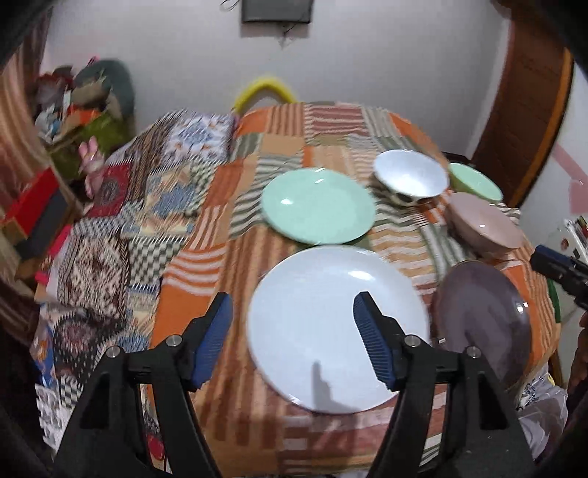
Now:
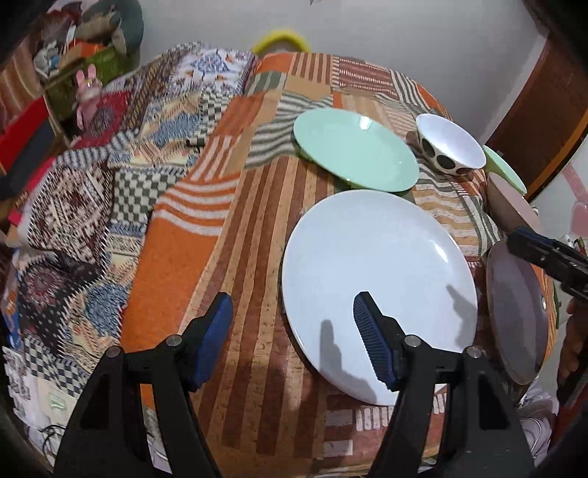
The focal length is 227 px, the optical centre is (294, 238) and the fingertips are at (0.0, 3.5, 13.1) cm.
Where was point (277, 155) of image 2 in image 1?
[251, 225]
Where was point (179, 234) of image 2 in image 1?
[183, 295]
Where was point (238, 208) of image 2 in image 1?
[224, 272]
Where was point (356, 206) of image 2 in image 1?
[308, 263]
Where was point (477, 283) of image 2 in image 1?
[429, 309]
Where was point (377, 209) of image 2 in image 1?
[327, 262]
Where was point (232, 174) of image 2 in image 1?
[220, 243]
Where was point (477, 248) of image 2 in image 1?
[433, 275]
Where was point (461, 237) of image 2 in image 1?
[415, 269]
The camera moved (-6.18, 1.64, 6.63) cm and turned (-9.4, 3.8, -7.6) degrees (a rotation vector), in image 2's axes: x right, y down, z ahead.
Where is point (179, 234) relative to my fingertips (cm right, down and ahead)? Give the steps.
In image 1: (183, 295)
Lens distortion: too large to triangulate
Depth ≈ 21.4 cm
Right of the camera ≈ -12.0 cm
Down from the camera ≈ -0.4 cm
Offset = (right, down, depth) - fingertips = (-12.0, -0.4, 21.4) - (0.0, 3.5, 13.1) = (-12.0, -3.9, 8.3) cm
Between the fingers? no
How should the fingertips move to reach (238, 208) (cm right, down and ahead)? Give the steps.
In image 1: (224, 272)
Lens distortion: too large to triangulate
Depth ≈ 24.3 cm
Right of the camera ≈ -6.2 cm
Down from the camera ≈ -3.3 cm
Offset = (right, down, depth) - fingertips = (-6.2, -3.3, 24.3) - (0.0, 3.5, 13.1) = (-6.2, -6.8, 11.2) cm
Between the fingers? no
